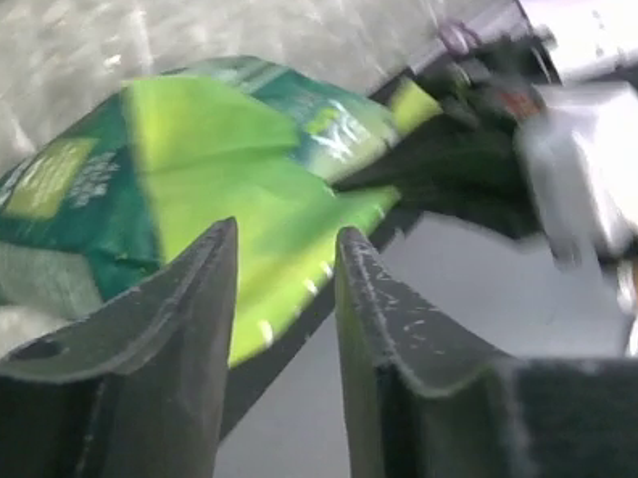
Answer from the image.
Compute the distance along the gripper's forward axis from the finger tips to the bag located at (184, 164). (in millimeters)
82
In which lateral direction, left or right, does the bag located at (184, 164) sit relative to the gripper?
left
